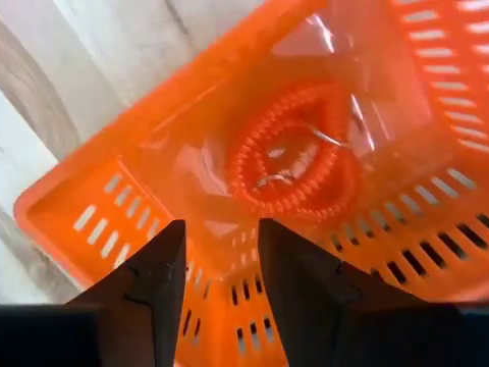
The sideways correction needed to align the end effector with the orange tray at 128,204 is 1.6 inches left.
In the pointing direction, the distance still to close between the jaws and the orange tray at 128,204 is 1.5 inches.
